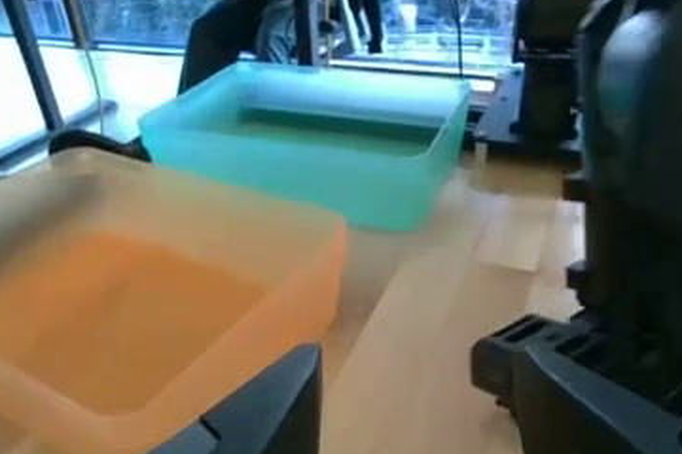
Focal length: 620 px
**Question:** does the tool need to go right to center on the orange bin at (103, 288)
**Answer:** no

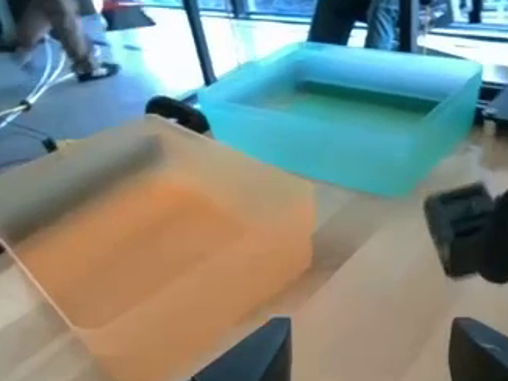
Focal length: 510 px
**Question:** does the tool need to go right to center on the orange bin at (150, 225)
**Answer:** no

